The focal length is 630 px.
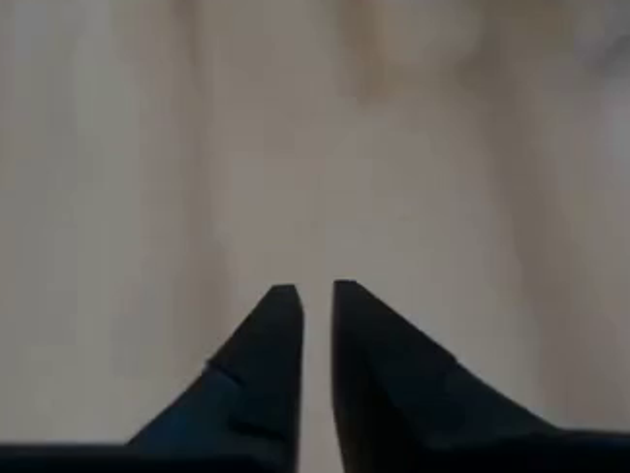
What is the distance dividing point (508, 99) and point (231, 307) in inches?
6.02

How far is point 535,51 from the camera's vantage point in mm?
298

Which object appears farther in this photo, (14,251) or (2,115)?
(2,115)

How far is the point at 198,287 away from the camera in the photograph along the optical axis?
0.795ft

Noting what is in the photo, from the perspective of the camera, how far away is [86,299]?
0.238m

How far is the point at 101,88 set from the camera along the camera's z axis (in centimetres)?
27.9

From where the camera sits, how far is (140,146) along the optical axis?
26.7cm

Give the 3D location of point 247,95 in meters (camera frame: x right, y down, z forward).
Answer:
(-0.031, -0.064, 0.281)

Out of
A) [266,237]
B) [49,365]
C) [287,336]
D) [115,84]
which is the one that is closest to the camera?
[287,336]

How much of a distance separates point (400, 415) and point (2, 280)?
0.217 metres

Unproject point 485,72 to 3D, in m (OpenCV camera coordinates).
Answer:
(0.076, -0.074, 0.292)

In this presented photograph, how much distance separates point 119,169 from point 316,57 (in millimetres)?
105

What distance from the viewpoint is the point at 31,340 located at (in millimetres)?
230

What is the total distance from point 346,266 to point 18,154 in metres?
0.150

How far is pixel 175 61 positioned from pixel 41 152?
7.5cm

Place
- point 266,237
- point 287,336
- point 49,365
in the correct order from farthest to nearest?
point 266,237 → point 49,365 → point 287,336

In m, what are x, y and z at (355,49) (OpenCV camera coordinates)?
(0.018, -0.087, 0.294)

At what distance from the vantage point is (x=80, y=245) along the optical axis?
0.247 metres

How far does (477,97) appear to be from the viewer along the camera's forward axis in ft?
0.938

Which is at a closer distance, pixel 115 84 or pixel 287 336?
pixel 287 336

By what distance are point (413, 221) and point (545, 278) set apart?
0.174 ft

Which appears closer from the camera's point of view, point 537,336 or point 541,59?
point 537,336

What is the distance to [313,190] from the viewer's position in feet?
0.861
